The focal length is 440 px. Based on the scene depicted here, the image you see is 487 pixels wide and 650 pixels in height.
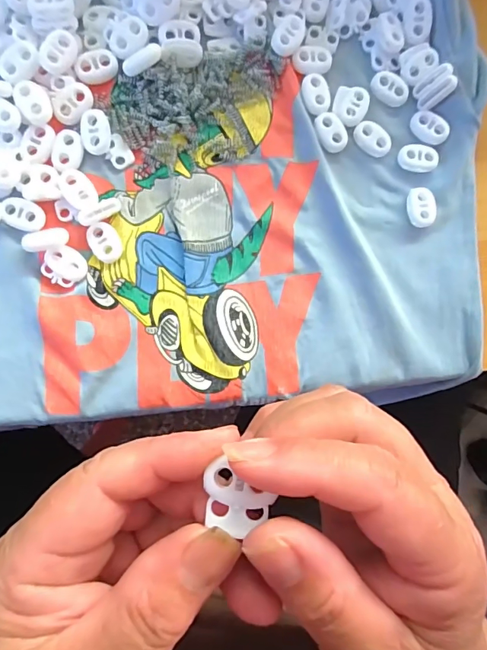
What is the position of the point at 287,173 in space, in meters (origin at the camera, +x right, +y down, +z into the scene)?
(0.024, -0.084, 0.244)

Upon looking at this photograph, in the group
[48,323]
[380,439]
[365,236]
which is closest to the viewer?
[380,439]

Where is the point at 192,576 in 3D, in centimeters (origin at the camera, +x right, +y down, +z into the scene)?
(-1.4, 7.0, 12.3)

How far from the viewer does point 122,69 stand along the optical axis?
23.1 cm

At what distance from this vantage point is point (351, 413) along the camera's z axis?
136 millimetres

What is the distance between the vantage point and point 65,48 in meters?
0.224

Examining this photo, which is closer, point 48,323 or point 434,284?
point 48,323

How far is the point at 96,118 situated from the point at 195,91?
0.054 meters

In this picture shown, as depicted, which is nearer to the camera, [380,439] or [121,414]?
[380,439]

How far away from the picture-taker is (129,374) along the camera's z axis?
0.752 feet

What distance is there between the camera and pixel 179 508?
0.141 meters

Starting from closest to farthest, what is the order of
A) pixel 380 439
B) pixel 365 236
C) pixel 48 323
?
pixel 380 439 → pixel 48 323 → pixel 365 236

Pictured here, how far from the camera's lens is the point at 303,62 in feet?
0.802

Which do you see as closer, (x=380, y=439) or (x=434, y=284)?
(x=380, y=439)

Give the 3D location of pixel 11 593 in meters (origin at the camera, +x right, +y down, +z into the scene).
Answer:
(-0.064, 0.075, 0.123)

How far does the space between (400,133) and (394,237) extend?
6.0 centimetres

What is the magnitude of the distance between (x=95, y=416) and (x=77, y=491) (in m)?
0.106

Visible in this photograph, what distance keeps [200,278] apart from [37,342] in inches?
3.49

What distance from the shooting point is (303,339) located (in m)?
0.241

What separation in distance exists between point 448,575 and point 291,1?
0.914 ft

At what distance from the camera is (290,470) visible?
11.7 cm

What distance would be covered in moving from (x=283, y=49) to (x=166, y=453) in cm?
22.2

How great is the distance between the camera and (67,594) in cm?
12.7
